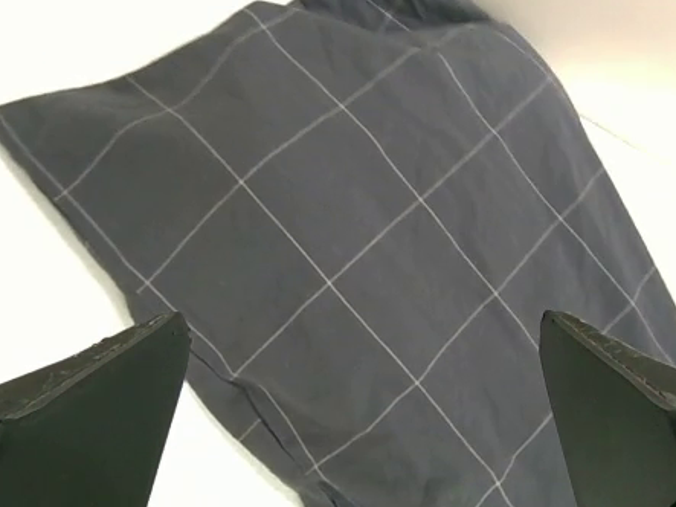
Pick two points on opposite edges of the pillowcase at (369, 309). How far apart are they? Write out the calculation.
True size ≈ 38.1 cm
Edge pixels: (222, 425), (586, 140)
Size in pixels = √((586 − 222)² + (425 − 140)²) = 462 px
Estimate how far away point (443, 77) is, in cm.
47.7
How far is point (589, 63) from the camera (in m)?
0.61
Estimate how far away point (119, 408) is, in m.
0.12
